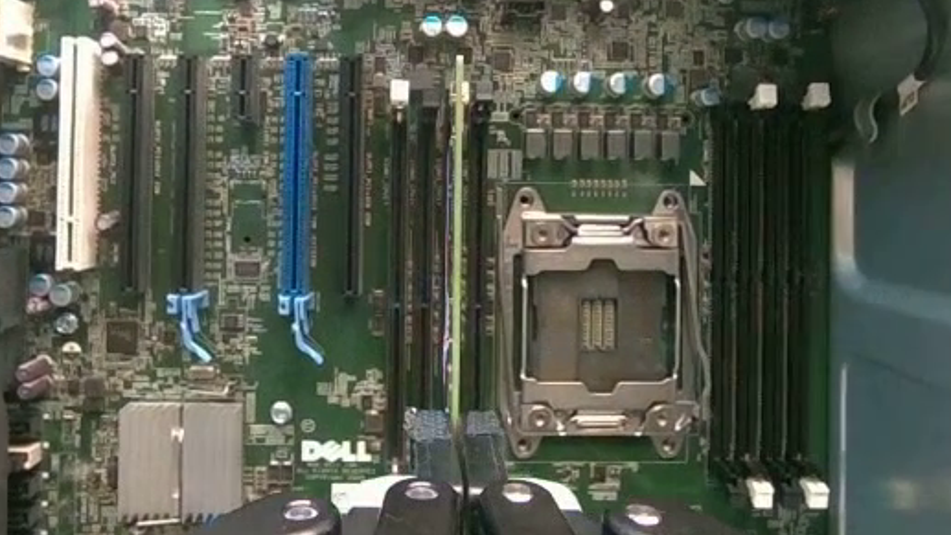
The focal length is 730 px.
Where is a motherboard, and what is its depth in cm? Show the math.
Location: (343, 193)
Edge pixels: (30, 248), (827, 230)
Apparent size = √((827 − 30)² + (248 − 230)²) = 797 px
Physical size ≈ 30.5 cm
Depth = focal length × physical size / apparent size = 730 × 30.5 / 797 = 27.9 cm
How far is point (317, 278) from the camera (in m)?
0.277
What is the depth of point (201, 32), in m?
0.279
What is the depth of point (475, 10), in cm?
28.1
